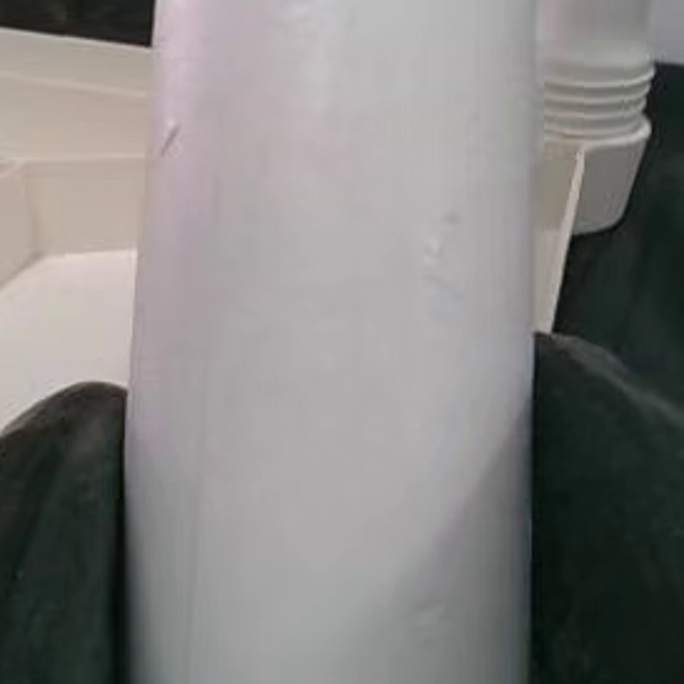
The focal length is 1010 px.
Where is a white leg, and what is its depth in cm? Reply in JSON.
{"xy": [328, 458], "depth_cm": 7.2}
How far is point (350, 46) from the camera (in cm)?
7.7
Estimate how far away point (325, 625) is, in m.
0.07
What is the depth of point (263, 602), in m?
0.07
